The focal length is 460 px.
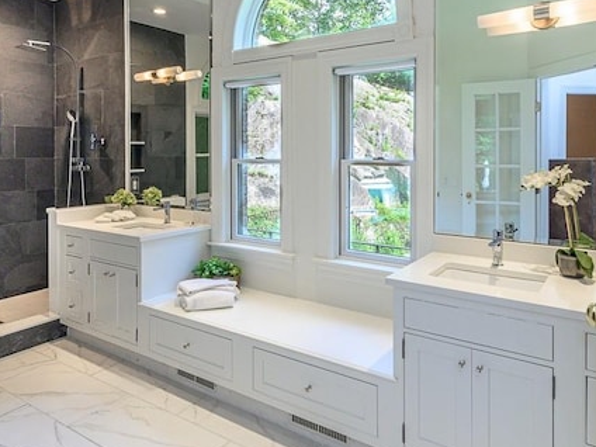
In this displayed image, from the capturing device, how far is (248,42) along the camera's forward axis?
3.19m

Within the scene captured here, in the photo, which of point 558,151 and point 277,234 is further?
point 277,234

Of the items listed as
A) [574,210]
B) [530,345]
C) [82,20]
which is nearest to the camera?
[530,345]

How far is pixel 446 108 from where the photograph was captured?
7.87 ft

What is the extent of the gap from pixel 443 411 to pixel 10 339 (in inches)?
118

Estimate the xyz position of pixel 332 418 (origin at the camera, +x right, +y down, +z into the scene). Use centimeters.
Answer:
(17, 91, 224)

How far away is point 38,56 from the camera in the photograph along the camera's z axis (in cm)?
434

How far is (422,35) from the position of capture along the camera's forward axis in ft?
7.90

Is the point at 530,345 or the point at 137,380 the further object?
the point at 137,380

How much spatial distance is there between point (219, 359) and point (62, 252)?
5.76 ft

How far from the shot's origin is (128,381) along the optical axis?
3.02 meters

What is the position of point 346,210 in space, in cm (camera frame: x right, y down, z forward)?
(31, -9, 291)

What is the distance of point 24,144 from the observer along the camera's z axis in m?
4.30

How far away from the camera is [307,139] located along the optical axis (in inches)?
114

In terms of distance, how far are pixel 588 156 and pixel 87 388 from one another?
3032 millimetres

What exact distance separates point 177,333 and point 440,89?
206 centimetres

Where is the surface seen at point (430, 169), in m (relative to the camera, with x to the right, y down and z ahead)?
(0.72, -0.30, 2.47)

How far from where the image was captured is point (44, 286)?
15.2 feet

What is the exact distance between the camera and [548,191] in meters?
2.19

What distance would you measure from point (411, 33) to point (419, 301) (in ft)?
4.74

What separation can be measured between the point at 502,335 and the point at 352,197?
4.46 ft

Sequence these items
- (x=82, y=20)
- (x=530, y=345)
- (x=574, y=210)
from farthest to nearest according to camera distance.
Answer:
(x=82, y=20) > (x=574, y=210) > (x=530, y=345)

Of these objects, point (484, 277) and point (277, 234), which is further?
point (277, 234)
